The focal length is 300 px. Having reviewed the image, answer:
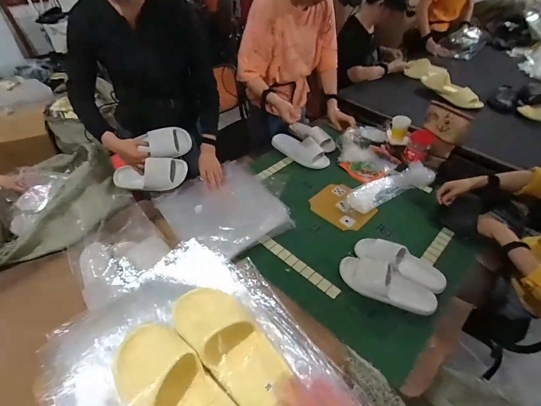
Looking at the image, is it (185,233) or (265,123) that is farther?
(265,123)

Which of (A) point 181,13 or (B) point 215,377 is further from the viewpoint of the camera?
(A) point 181,13

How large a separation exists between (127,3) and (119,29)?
0.090 metres

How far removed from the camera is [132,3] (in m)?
0.971

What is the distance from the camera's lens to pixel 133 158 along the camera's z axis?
1071 mm

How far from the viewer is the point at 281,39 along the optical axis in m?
1.276

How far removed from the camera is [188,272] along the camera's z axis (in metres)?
0.610

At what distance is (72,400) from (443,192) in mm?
1287

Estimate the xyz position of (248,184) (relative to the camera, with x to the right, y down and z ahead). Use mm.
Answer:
(-87, -72, 1184)

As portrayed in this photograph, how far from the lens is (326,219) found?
115.6 centimetres

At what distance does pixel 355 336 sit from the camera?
846mm

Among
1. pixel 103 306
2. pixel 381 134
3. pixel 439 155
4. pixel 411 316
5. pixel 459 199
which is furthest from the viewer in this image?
pixel 381 134

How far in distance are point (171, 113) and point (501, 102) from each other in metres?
2.066

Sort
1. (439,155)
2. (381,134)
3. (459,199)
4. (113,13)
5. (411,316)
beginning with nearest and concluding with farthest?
1. (411,316)
2. (113,13)
3. (459,199)
4. (439,155)
5. (381,134)

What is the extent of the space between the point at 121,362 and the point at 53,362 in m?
0.116

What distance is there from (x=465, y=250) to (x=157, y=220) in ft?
3.713

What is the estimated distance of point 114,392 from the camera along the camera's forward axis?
45.4cm

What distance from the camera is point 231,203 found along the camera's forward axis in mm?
1118

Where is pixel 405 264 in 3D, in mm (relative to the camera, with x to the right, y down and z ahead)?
(426, 193, 960)

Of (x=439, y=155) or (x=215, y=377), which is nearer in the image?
(x=215, y=377)

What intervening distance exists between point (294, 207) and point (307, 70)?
2.537ft

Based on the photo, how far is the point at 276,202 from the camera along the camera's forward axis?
1.125 m

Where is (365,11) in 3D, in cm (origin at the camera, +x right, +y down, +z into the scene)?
(61.4, -123.7, 196.5)
